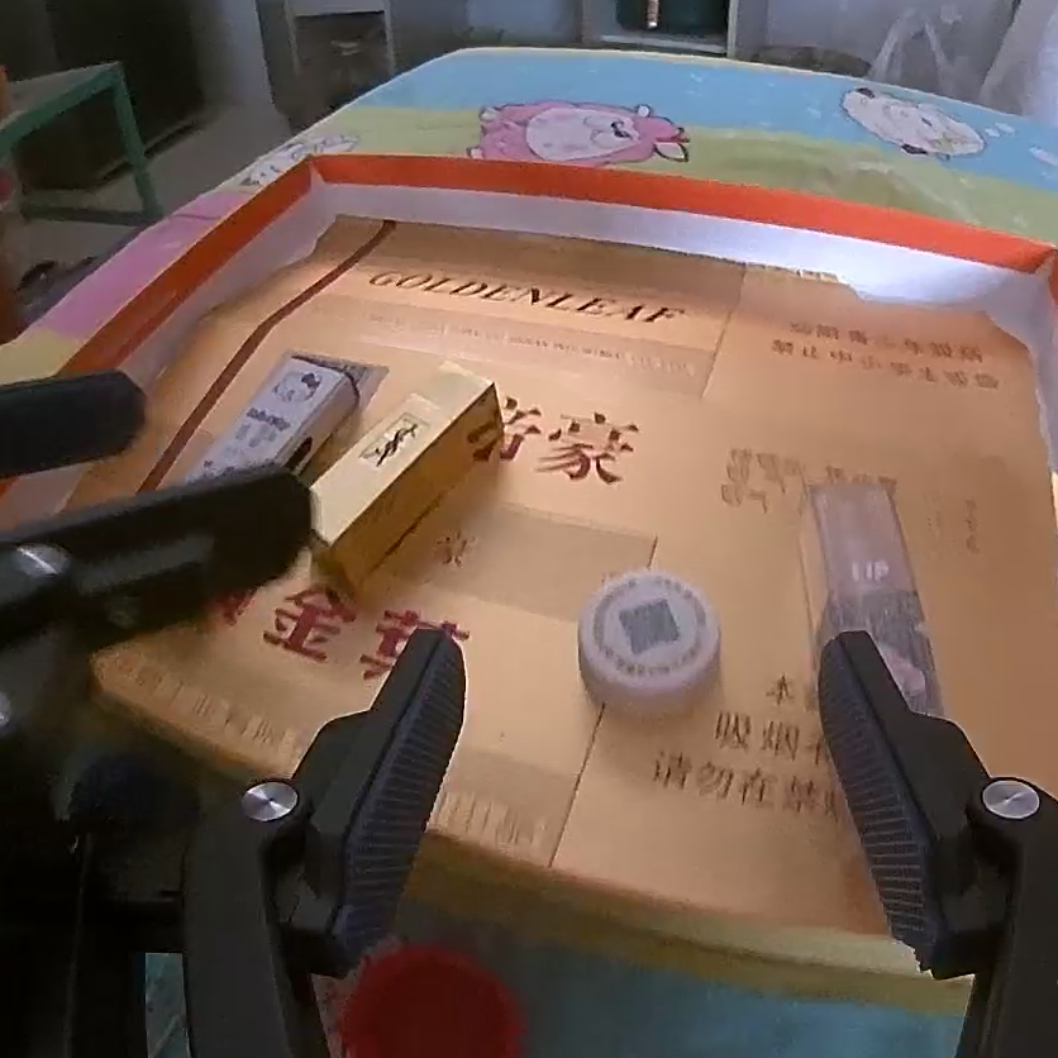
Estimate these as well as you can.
Imagine walking toward the camera from a point far beyond both objects along its line of sight. Which would you reach second, the white jar or the red cap @ (435, 1028)?
The red cap
Measuring how far the white jar is from the red cap @ (435, 1028), with the tape's end hooked on the red cap @ (435, 1028), which way does the tape run across the photo: left or right?
Right
The red cap @ (435, 1028) is not as close as the white jar to which side edge of the photo, left or right?
Right
